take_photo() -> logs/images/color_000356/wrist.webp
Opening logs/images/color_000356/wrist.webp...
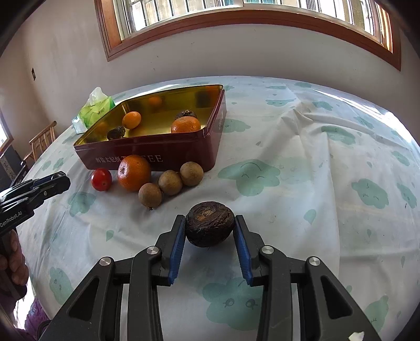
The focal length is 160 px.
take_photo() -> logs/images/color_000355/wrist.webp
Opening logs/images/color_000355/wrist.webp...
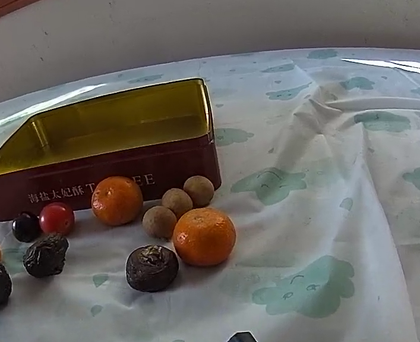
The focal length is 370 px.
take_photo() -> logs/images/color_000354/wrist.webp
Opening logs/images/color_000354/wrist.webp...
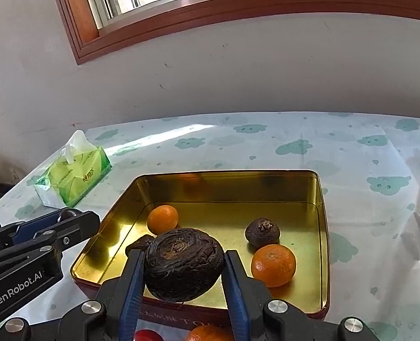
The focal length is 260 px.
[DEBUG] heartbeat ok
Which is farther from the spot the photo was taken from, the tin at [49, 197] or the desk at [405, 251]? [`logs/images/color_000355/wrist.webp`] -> The tin
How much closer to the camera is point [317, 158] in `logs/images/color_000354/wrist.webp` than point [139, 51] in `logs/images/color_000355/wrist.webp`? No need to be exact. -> 449 mm
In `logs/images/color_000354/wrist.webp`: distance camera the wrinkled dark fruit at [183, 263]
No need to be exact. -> 102 mm
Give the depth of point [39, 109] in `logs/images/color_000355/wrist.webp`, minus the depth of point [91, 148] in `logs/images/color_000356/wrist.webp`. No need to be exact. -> 467 mm
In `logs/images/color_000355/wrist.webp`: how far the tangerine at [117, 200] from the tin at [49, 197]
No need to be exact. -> 83 mm
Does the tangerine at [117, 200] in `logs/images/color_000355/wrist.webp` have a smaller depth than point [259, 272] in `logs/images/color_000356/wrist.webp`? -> No
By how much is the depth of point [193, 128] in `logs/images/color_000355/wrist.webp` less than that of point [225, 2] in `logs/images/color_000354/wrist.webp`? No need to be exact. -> 124 mm
